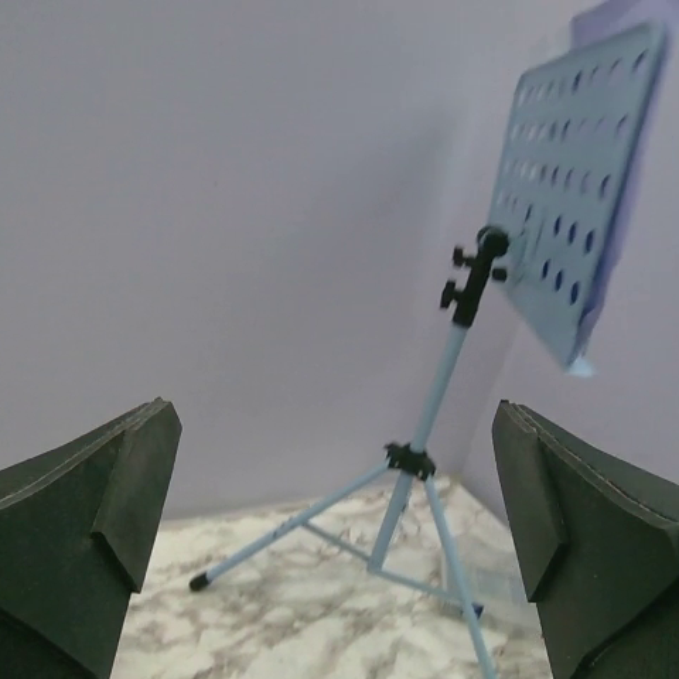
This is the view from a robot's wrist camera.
From the fingertips, the distance to the music stand at <560, 180> comes to 0.443 m.
